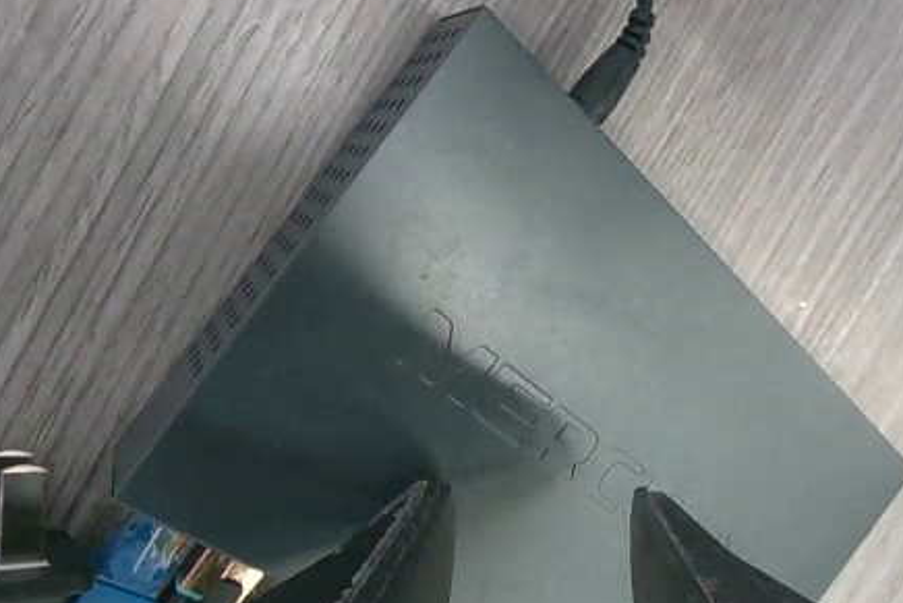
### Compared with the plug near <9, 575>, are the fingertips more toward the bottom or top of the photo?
top

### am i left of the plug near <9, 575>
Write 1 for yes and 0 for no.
0

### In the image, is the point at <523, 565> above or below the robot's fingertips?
below

